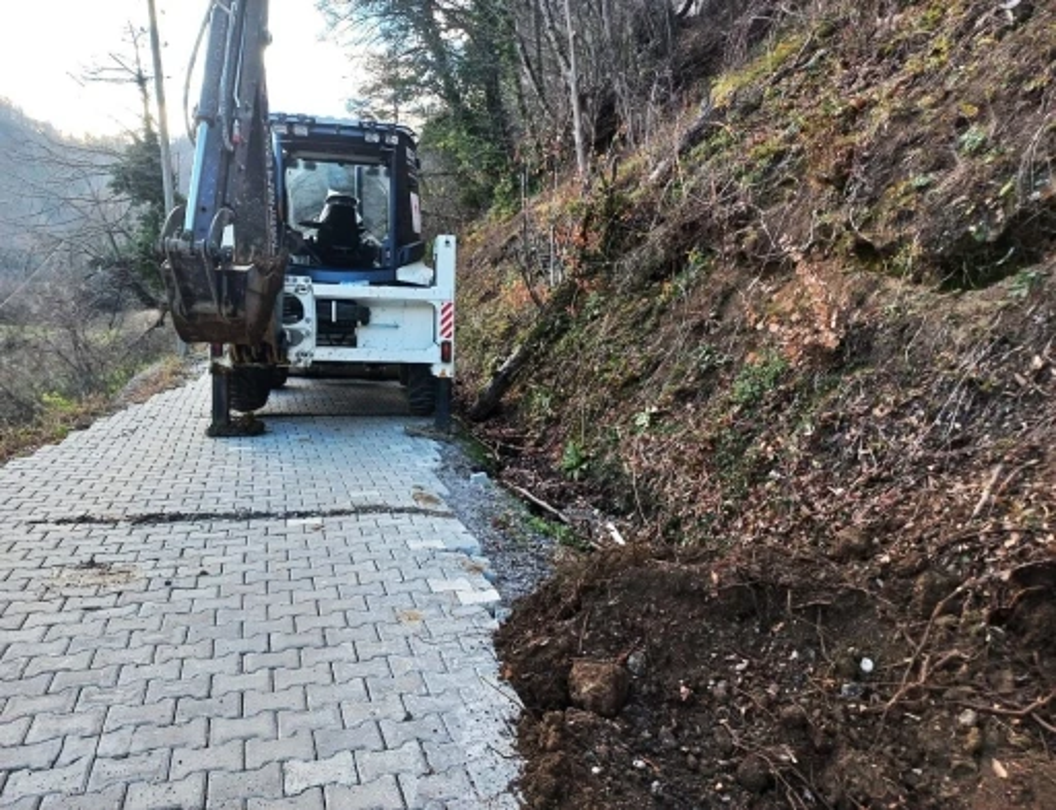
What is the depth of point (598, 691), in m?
2.967
